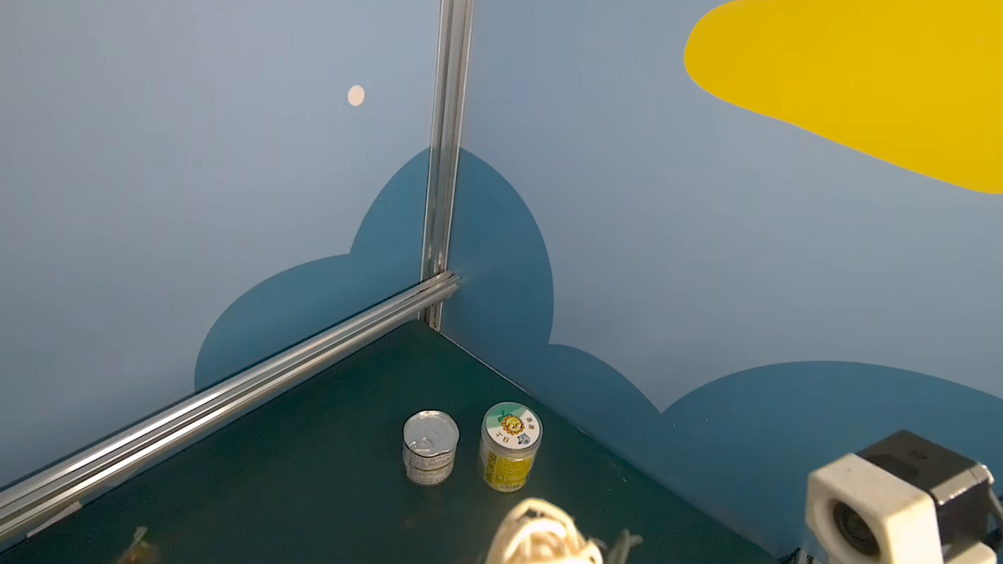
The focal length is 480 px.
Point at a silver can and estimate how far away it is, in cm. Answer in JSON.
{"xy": [430, 430], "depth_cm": 63.8}
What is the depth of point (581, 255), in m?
0.707
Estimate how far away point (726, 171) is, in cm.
55.1
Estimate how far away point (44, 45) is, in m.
0.366
